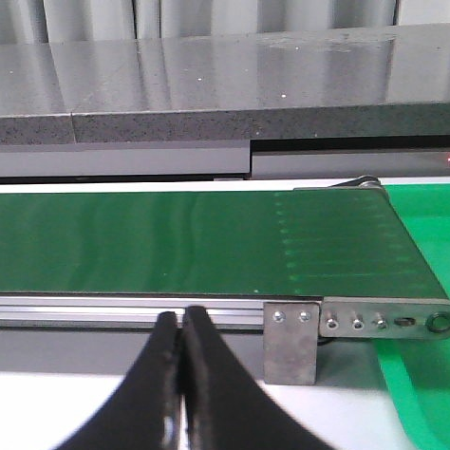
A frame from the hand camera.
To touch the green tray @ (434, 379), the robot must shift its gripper 164 mm to the right, 137 mm down and 156 mm forward.
